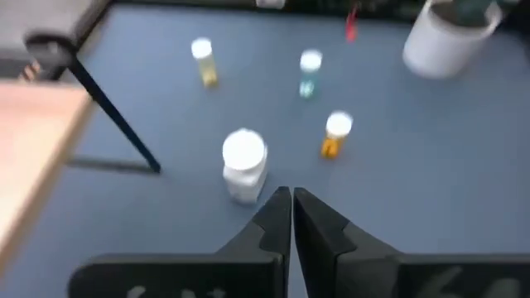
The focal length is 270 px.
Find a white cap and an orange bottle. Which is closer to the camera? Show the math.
White cap: at (243, 145), depth ≈ 25.2 cm
Orange bottle: at (339, 123), depth ≈ 29.1 cm
Compare the depths: 25.2 < 29.1
Answer: white cap
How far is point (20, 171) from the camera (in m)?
0.173
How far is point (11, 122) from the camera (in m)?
0.191
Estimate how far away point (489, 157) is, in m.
0.335
